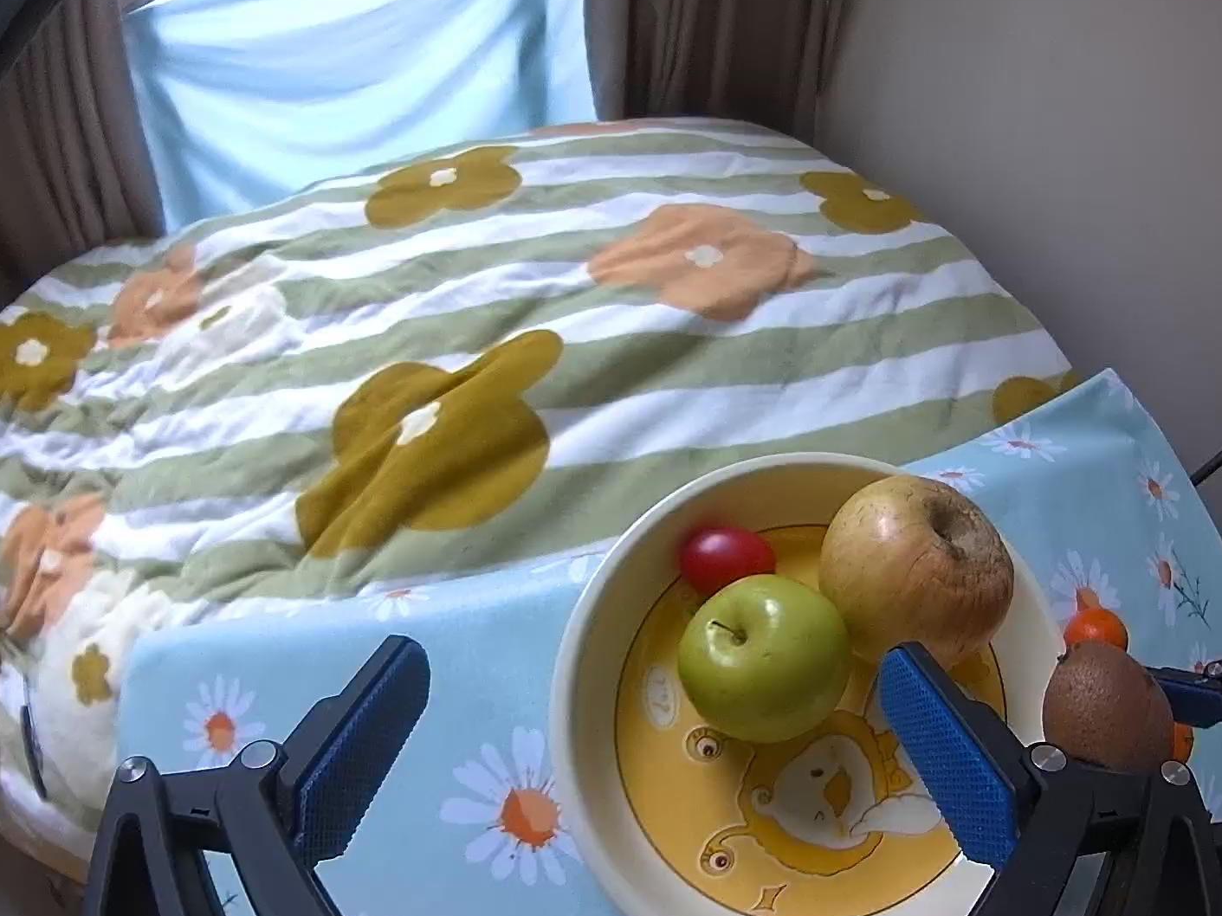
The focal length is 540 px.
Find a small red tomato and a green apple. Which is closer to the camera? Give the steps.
Small red tomato: at (720, 555), depth ≈ 18.8 cm
Green apple: at (764, 661), depth ≈ 14.3 cm
Comparison: 14.3 < 18.8
Answer: green apple
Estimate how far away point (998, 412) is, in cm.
50.9
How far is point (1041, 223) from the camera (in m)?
0.66
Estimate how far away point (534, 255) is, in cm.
62.5
